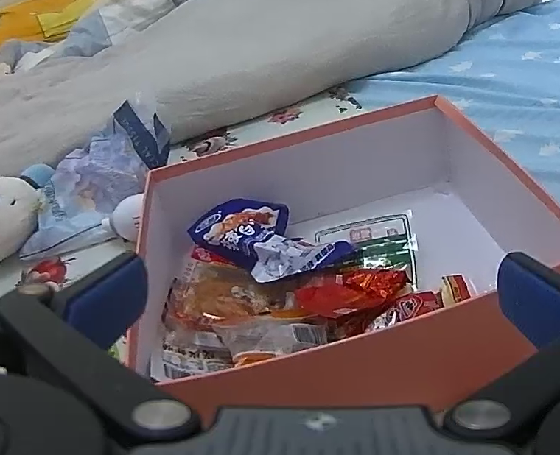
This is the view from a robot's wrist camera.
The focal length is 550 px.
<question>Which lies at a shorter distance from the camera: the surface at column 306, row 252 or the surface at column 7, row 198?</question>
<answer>The surface at column 306, row 252</answer>
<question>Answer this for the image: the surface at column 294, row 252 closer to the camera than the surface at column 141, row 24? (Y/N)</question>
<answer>Y</answer>
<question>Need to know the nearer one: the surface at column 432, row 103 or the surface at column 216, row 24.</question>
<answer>The surface at column 432, row 103</answer>
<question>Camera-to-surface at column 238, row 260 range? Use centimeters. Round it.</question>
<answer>Around 55 cm</answer>
